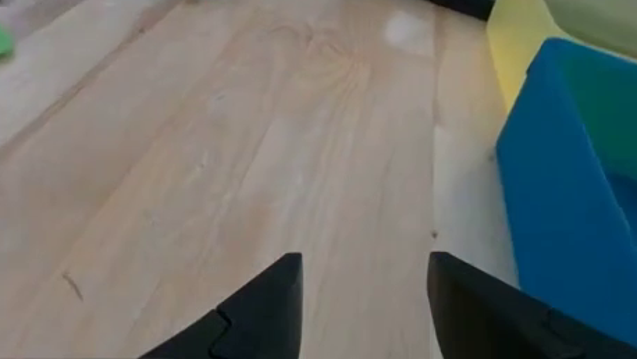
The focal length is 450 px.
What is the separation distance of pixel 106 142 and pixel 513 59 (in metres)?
0.28

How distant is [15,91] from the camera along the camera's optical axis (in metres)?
0.21

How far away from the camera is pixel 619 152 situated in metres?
0.28

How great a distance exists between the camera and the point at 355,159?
24.2 cm

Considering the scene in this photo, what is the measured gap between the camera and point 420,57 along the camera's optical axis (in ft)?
1.14

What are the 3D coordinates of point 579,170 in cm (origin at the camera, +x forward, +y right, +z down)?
(17.9, 10.4, -0.4)

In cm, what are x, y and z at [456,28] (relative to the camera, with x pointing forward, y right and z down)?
(40.7, 12.3, -13.4)

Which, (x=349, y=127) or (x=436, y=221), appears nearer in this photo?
(x=436, y=221)

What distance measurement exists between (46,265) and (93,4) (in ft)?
0.62

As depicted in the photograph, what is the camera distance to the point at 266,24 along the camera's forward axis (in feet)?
1.05

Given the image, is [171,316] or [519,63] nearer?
[171,316]

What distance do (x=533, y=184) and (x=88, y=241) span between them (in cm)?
19.7

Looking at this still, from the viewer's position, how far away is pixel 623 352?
6.0cm

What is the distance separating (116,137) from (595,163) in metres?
0.20

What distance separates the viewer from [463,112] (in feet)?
1.00

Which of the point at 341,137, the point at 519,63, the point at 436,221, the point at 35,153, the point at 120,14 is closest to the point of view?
the point at 35,153

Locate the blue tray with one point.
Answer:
[625,219]

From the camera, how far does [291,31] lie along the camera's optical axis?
1.059ft
